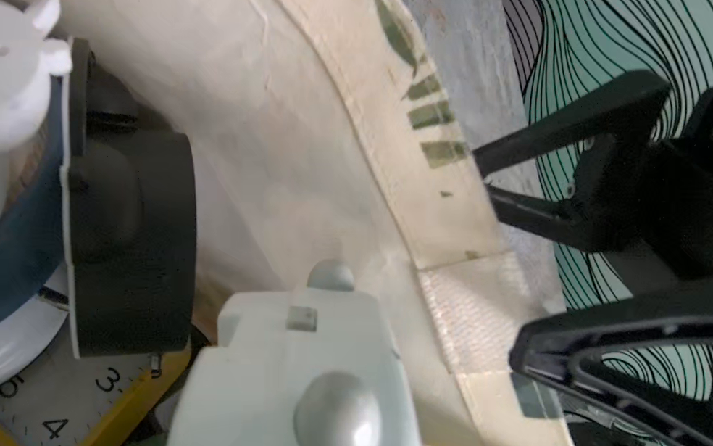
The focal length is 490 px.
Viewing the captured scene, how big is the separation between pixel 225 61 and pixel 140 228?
61mm

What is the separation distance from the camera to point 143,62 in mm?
177

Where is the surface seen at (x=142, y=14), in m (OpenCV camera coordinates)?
(-0.071, -0.063, 0.156)

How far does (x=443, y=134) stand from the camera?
0.151 meters

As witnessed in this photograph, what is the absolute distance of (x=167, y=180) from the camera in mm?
167

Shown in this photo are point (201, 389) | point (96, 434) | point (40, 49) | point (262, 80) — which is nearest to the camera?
point (201, 389)

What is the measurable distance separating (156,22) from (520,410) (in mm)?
171

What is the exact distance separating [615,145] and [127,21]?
0.602 feet

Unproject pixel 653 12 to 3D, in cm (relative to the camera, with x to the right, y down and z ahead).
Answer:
(34.6, -23.0, 67.7)

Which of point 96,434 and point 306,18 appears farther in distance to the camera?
point 96,434

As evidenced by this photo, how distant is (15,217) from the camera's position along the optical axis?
13.0cm

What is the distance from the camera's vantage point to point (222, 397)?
7.2 cm

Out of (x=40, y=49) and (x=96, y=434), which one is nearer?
(x=40, y=49)

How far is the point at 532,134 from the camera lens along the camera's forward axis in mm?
202

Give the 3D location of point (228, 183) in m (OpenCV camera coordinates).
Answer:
(-0.057, -0.016, 0.209)

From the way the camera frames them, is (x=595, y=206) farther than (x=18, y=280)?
Yes

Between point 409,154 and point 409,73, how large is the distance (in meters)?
0.022

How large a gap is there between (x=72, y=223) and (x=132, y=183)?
2.5cm

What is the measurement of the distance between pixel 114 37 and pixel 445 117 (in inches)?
4.59

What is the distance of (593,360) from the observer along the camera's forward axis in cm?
14.3

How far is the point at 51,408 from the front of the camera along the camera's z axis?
0.198m

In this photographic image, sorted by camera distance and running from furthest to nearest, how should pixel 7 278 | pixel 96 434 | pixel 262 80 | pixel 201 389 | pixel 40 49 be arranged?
pixel 96 434, pixel 262 80, pixel 7 278, pixel 40 49, pixel 201 389

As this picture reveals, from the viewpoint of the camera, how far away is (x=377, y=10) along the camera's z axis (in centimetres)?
14.0
